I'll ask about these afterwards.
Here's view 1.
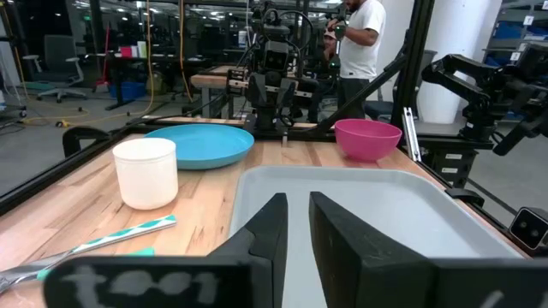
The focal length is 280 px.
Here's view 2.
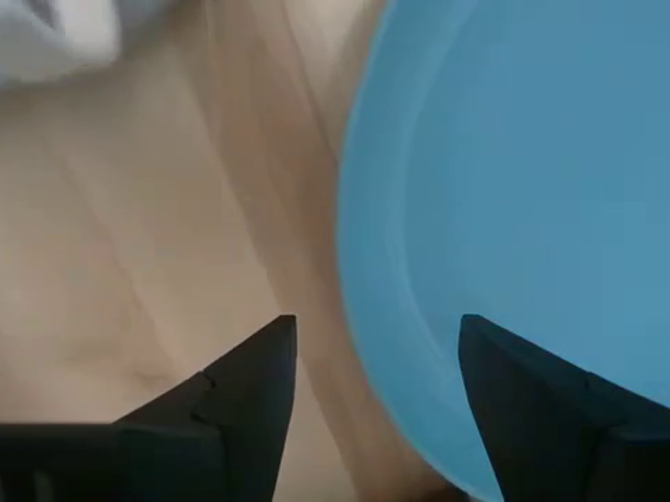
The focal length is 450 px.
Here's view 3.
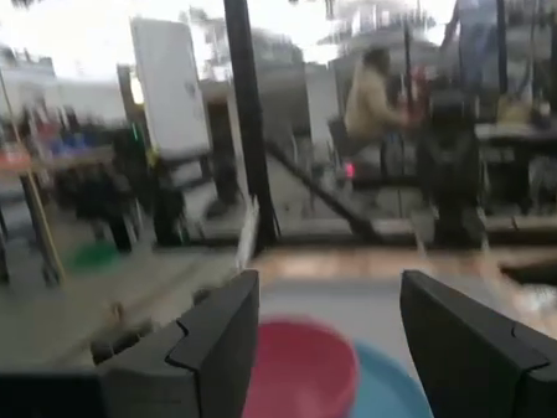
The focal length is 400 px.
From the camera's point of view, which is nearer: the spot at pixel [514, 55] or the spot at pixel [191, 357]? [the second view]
spot at pixel [514, 55]
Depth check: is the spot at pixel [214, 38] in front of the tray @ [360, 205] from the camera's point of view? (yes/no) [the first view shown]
no
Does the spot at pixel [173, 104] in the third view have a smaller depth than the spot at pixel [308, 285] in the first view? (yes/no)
no
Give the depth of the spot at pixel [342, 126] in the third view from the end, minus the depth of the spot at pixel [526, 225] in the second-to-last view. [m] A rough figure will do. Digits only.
0.55
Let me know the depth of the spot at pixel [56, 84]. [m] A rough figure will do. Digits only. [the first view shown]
4.28
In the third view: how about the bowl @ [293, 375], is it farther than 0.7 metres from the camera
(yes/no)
no
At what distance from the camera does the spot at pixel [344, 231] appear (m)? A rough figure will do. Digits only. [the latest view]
0.83
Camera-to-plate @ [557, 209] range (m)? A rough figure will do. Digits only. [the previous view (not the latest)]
0.17
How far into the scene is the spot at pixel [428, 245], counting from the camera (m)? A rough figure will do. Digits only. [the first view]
0.37
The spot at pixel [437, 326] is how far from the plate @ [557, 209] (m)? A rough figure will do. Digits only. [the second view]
0.06
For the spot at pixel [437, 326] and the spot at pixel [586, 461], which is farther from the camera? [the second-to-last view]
spot at pixel [437, 326]
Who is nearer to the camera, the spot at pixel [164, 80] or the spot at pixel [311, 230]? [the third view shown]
spot at pixel [311, 230]
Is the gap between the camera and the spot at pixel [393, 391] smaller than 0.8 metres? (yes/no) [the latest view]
yes
